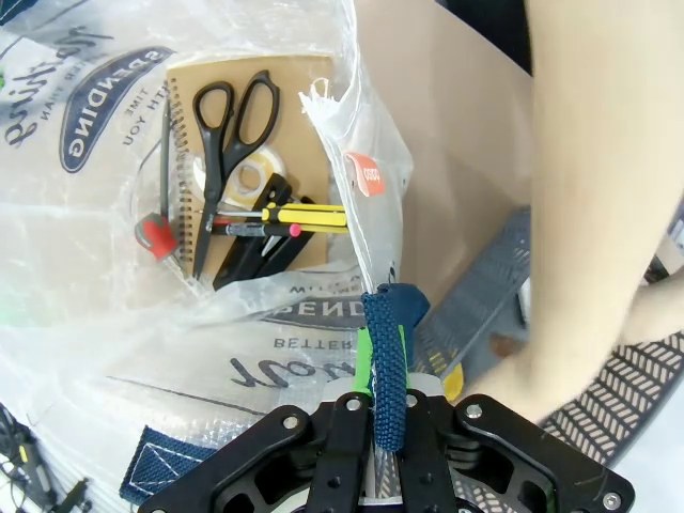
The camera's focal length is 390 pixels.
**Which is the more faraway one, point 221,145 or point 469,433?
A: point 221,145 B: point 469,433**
A

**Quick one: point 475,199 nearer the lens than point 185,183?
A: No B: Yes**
A

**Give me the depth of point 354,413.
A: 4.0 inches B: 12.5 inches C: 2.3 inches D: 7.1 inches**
A

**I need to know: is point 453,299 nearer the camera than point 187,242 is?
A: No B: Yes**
A

